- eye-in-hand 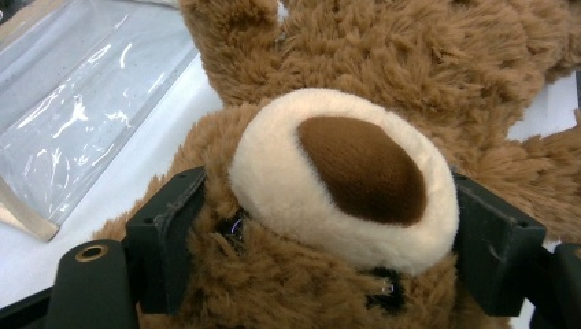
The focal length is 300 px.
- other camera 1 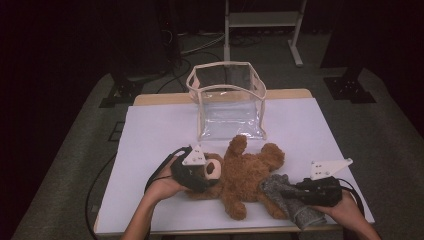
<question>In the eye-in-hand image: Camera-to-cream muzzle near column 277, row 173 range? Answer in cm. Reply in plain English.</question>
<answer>Along the camera's viewing axis, the cream muzzle near column 277, row 173 is 7.7 cm out.</answer>
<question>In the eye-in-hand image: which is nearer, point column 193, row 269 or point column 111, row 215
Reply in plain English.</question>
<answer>For point column 193, row 269 versus point column 111, row 215, closer to the camera is point column 193, row 269.</answer>
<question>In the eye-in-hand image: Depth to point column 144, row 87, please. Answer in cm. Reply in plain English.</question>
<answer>Looking through the camera, point column 144, row 87 is about 25.2 cm away.</answer>
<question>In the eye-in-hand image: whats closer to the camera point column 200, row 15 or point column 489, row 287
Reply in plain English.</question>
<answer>The nearer to the camera, of point column 200, row 15 and point column 489, row 287, is point column 489, row 287.</answer>
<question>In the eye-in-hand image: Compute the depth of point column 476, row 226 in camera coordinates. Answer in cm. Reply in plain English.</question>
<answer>From where the picture was taken, point column 476, row 226 is about 7.7 cm away.</answer>
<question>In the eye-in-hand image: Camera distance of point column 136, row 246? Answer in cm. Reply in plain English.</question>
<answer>The range from the camera to point column 136, row 246 is 6.5 cm.</answer>
